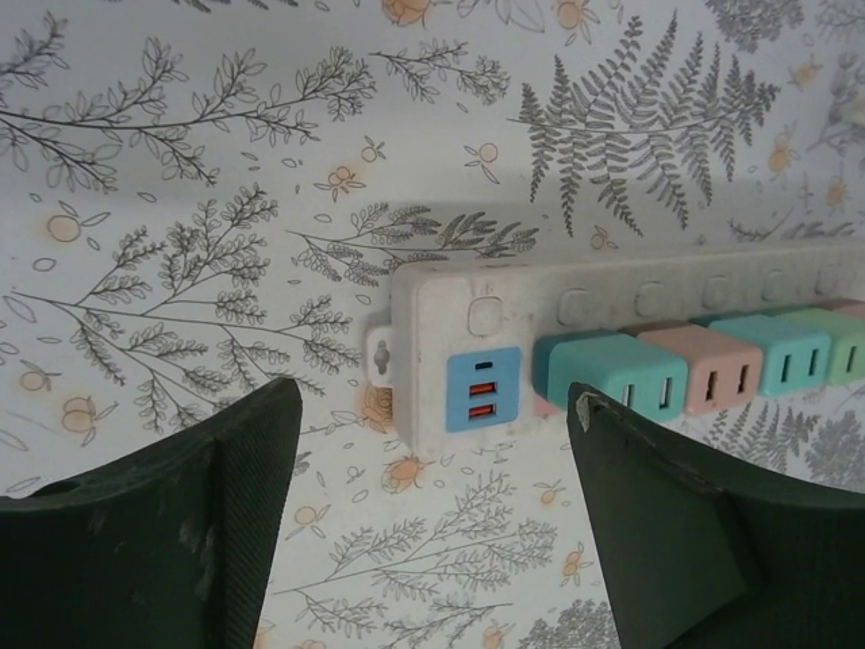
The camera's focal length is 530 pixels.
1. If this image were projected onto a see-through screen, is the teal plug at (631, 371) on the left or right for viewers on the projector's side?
Right.
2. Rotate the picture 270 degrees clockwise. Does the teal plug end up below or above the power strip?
Above.
